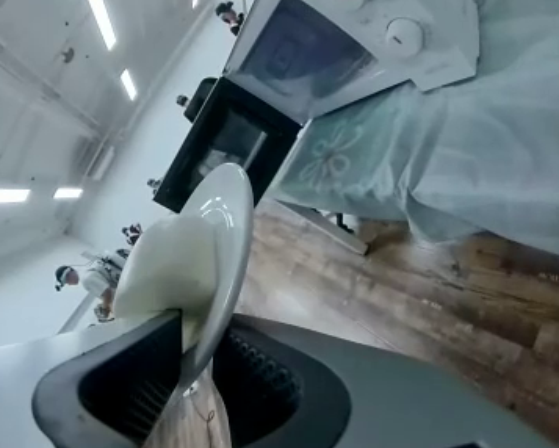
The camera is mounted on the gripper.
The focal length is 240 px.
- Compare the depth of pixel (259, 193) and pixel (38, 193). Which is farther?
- pixel (38, 193)
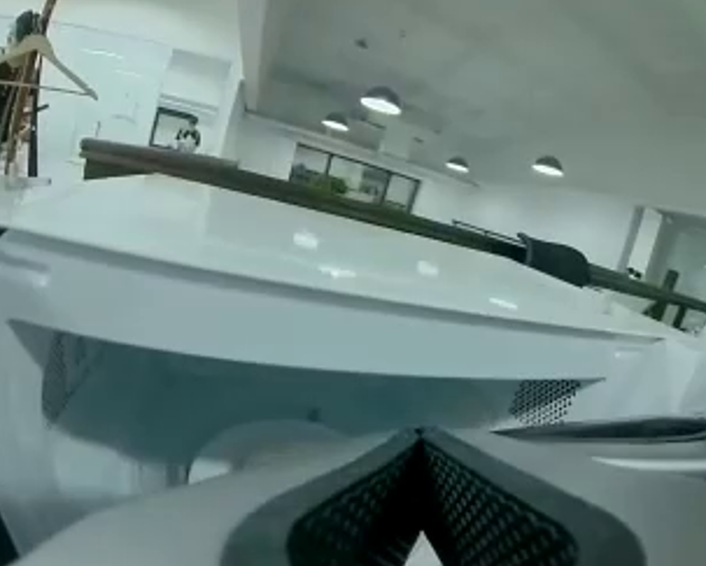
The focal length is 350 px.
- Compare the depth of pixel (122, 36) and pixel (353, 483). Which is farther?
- pixel (122, 36)
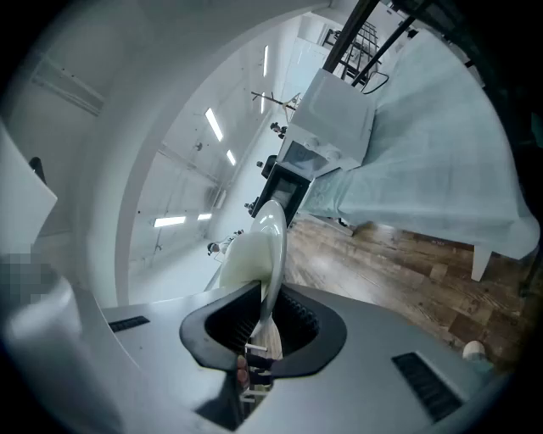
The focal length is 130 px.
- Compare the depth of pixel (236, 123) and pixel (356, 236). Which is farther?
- pixel (236, 123)
